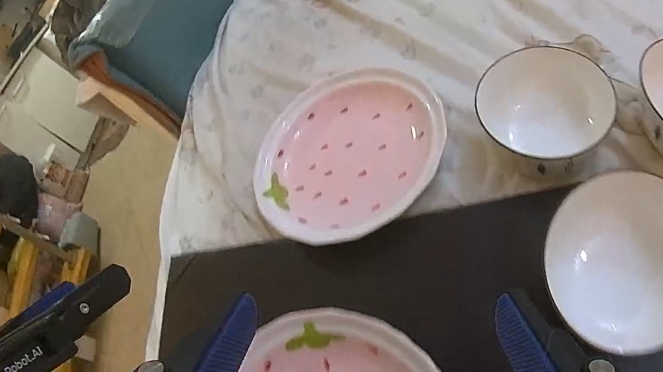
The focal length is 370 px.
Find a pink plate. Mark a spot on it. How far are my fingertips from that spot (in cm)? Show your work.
Where the fingertips would meet: pixel (378, 299), depth ≈ 12.9 cm
Pink plate: pixel (352, 153), depth ≈ 37.0 cm
Forward = object depth - fingertip depth = 37.0 - 12.9 = 24.1 cm
Right of the fingertips ≈ -2.4 cm
Down from the fingertips ≈ -8.0 cm
Straight-line distance = √(forward² + right² + down²) = √(24.1² + (-2.4)² + (-8.0)²) = 25.5 cm
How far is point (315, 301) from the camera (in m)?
0.31
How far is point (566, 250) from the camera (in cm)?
20.7
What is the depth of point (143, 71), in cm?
44.8
